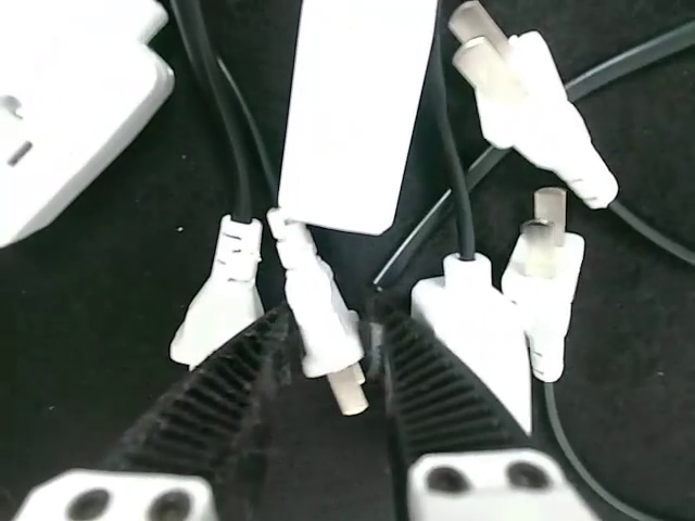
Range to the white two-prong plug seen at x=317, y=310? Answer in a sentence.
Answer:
The depth is 113 mm.
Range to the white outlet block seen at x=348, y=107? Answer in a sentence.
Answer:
The depth is 86 mm.
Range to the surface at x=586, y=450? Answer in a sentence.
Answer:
The depth is 152 mm.
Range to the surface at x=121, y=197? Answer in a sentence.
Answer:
The depth is 118 mm.
